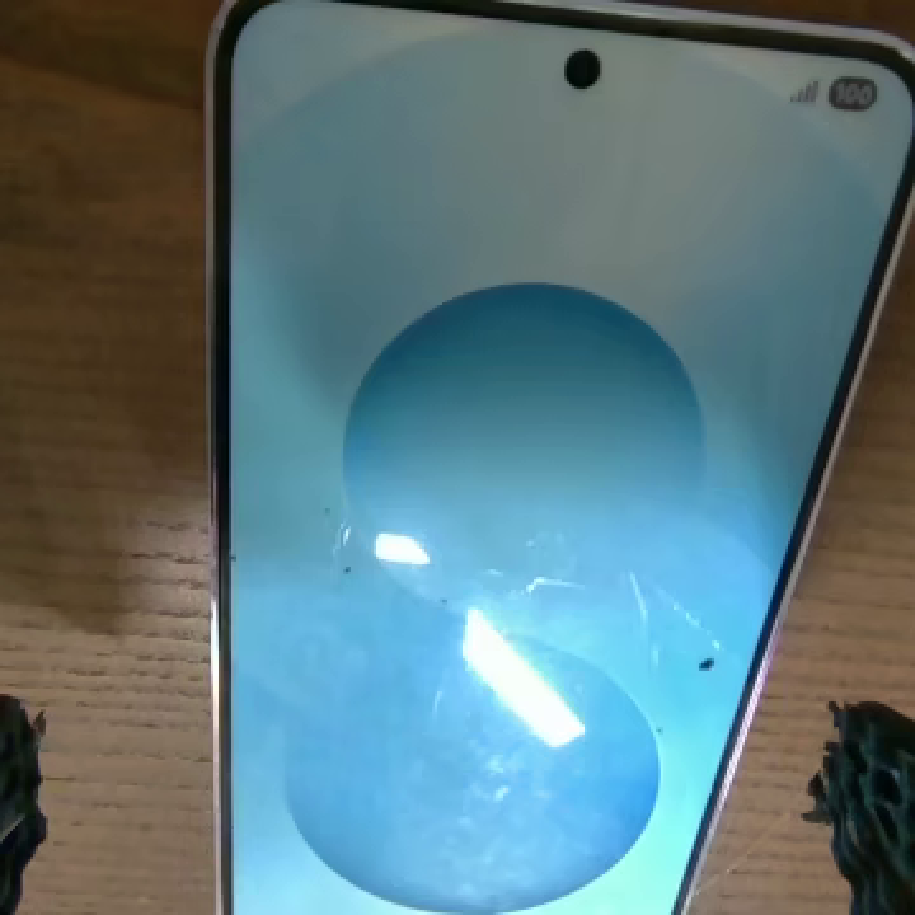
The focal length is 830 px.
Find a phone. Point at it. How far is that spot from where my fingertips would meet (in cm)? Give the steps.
Where the fingertips would meet: at (420, 750), depth: about 9.5 cm
Phone: at (560, 202), depth: about 8.4 cm
Ahead = object depth - fingertip depth = 8.4 - 9.5 = -1.1 cm
Right of the fingertips: about 1.4 cm
Down from the fingertips: about -6.0 cm
Total distance = sqrt(ahead^2 + right^2 + down^2) = sqrt((-1.1)^2 + 1.4^2 + (-6.0)^2) = 6.3 cm
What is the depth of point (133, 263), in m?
0.092
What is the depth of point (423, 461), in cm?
9.4
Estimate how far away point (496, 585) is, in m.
0.100
